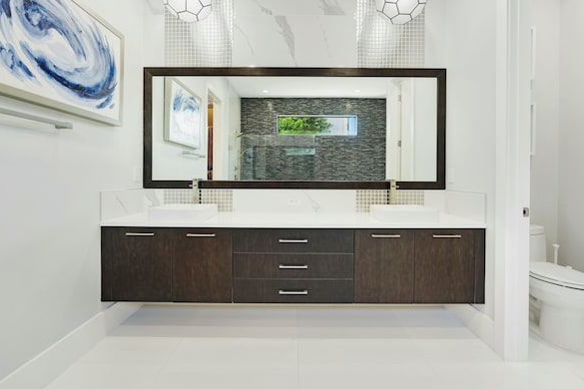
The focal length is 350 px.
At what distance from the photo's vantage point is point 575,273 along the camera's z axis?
2.28 meters

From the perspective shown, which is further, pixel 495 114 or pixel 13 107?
pixel 495 114

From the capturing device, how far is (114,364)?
2.03 m

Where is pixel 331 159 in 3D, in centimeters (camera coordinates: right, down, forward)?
(34, -30, 289)

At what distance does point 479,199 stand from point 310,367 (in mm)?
1551

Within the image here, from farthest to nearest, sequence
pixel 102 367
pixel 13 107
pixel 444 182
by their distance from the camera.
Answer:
pixel 444 182, pixel 102 367, pixel 13 107

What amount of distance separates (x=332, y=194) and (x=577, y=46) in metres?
2.22

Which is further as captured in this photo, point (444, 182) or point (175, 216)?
point (444, 182)

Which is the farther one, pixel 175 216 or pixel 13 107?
pixel 175 216

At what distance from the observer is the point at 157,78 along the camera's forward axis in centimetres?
289

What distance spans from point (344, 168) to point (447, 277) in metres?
1.15

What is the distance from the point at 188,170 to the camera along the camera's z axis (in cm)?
292

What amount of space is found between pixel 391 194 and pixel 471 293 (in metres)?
0.93

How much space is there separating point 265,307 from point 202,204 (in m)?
0.99

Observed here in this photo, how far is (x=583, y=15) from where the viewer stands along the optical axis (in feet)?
8.63

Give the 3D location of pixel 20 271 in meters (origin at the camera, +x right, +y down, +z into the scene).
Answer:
(-1.29, 0.37, 1.66)

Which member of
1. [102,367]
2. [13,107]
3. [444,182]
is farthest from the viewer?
[444,182]

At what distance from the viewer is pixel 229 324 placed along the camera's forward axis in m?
2.57

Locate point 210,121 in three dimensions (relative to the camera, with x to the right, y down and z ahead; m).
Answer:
(-0.69, -0.62, 2.92)

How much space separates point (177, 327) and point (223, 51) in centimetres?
221

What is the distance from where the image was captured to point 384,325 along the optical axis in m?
2.57

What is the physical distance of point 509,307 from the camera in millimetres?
2066

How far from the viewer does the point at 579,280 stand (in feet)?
7.05
